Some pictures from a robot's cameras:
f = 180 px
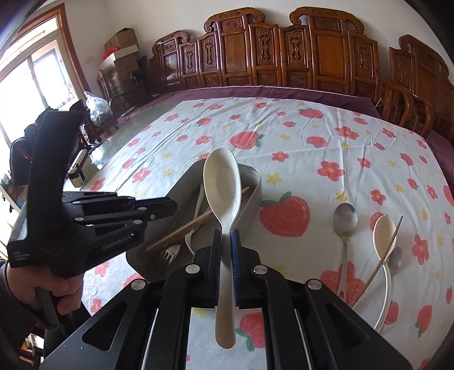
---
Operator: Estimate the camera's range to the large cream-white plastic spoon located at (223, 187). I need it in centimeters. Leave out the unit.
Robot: 14.3
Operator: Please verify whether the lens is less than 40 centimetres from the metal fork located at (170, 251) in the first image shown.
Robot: yep
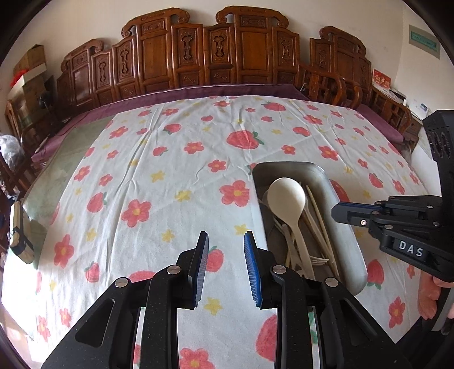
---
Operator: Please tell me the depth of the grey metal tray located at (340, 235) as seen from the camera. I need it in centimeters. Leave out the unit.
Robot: 20.2
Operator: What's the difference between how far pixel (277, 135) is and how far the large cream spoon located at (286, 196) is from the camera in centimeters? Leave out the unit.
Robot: 16.7
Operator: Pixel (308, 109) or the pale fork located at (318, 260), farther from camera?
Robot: pixel (308, 109)
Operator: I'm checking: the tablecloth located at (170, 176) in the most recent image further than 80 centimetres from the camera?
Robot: nope
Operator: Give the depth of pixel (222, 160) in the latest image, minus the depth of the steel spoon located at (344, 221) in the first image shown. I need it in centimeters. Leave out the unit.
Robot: 13.0
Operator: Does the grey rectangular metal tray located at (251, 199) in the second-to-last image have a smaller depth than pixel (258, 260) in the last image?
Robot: nope
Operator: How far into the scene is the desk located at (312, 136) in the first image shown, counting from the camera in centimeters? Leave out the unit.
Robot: 37.3
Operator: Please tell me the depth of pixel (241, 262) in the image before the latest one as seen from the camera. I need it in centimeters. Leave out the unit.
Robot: 8.7
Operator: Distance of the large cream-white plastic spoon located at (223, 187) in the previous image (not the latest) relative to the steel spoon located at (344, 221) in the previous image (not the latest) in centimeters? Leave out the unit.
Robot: 19.3
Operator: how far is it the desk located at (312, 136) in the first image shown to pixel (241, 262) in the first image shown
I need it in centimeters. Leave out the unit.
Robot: 38.9
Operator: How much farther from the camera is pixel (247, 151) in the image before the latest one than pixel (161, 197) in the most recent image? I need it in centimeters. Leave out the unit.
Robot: 9.5
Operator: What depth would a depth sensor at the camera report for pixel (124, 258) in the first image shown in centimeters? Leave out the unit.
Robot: 25.4
